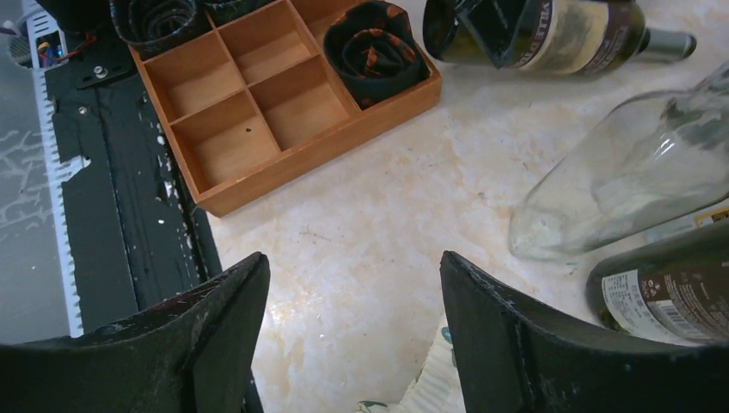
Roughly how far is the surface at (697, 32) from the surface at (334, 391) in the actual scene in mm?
It comes to 547 millimetres.
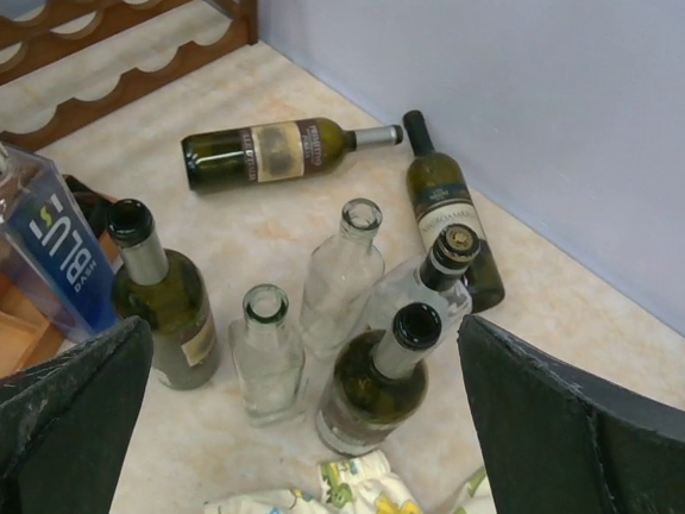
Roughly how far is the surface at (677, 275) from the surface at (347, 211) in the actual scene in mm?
It comes to 478 millimetres.
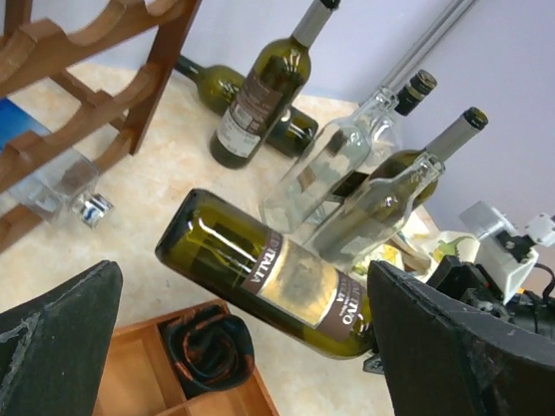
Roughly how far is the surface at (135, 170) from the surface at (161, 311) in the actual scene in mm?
It comes to 210 millimetres.
